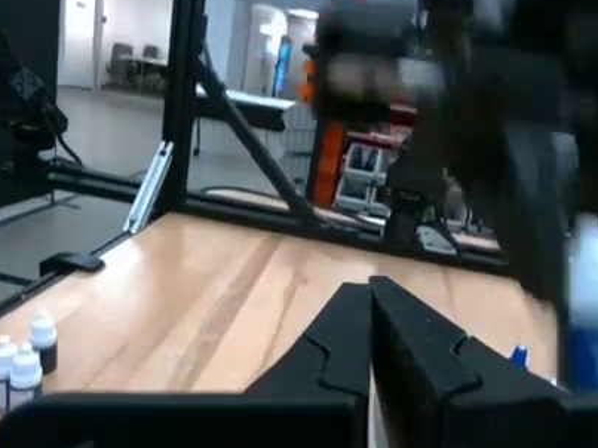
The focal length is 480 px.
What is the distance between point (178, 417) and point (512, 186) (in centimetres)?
14.3

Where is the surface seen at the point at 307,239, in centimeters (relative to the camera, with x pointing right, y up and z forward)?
(1.4, -2.3, 72.7)

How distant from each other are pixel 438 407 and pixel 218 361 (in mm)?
373

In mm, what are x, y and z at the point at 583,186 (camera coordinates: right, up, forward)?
(104, 14, 170)

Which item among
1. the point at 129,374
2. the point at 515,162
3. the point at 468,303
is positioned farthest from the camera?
the point at 468,303

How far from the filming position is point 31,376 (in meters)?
0.316

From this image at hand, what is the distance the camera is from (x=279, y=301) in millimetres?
526

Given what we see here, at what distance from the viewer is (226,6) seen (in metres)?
4.321

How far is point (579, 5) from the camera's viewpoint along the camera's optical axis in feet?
0.524

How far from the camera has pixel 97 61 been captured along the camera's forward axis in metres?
3.990

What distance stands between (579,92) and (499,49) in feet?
0.114

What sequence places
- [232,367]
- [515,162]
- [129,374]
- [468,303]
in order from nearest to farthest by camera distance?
[515,162]
[129,374]
[232,367]
[468,303]

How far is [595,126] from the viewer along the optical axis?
167mm

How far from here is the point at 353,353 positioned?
7.0cm

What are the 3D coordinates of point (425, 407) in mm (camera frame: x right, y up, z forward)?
(17, -25, 66)

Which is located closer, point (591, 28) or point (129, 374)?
point (591, 28)

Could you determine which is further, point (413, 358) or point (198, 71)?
point (198, 71)

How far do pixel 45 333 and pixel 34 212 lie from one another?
2996mm

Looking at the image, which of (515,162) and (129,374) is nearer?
(515,162)

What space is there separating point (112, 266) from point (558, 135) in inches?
19.71

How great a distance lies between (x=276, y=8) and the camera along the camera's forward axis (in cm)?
415.3

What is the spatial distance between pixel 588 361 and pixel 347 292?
85mm

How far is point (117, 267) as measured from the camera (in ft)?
1.802
